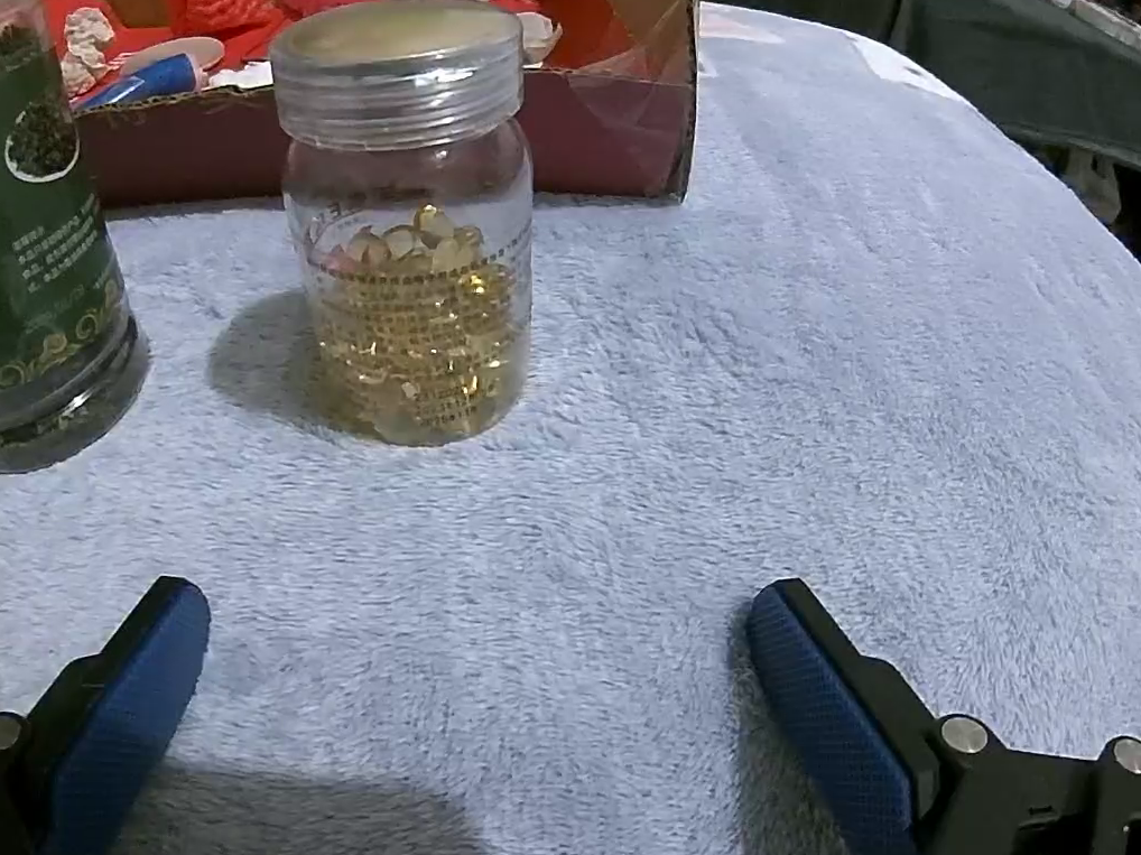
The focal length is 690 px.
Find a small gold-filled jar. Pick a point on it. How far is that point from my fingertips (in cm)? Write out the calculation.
Where the fingertips would meet: pixel (480, 585), depth ≈ 12.9 cm
Small gold-filled jar: pixel (409, 163), depth ≈ 9.8 cm
Forward = object depth − fingertip depth = 9.8 − 12.9 = -3.1 cm
Right of the fingertips ≈ -1.1 cm
Down from the fingertips ≈ -7.1 cm
Distance = √(forward² + right² + down²) = √((-3.1)² + (-1.1)² + (-7.1)²) = 7.8 cm
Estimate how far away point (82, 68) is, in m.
0.282
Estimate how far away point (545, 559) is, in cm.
11.7
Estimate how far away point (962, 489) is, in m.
0.123
